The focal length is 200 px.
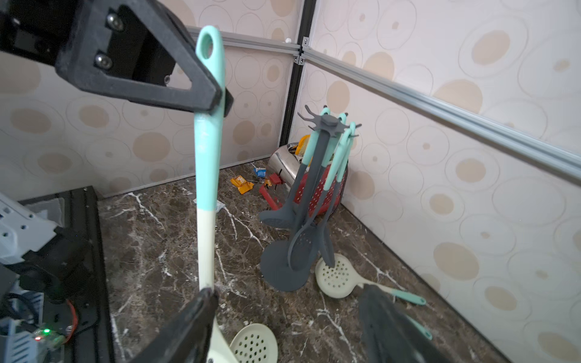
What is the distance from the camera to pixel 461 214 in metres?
0.541

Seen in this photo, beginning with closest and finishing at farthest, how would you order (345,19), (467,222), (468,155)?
1. (468,155)
2. (467,222)
3. (345,19)

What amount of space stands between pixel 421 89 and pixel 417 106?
0.052 meters

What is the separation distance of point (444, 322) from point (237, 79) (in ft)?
3.040

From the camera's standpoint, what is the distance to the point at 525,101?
0.408m

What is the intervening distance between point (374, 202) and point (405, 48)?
0.447 meters

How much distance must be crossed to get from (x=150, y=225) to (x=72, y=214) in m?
0.199

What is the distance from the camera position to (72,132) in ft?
1.735

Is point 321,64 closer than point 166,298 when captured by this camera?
No

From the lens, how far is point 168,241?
21.49 inches

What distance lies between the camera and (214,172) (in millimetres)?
138

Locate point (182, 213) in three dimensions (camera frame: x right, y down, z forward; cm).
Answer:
(-32.4, 9.5, 61.8)

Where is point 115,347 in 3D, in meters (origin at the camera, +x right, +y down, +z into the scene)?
(-0.322, 0.288, 0.375)

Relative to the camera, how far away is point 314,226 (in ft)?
1.486

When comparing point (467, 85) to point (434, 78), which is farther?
point (434, 78)

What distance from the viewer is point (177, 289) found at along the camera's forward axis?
1.529 feet

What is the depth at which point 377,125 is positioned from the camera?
65.8cm
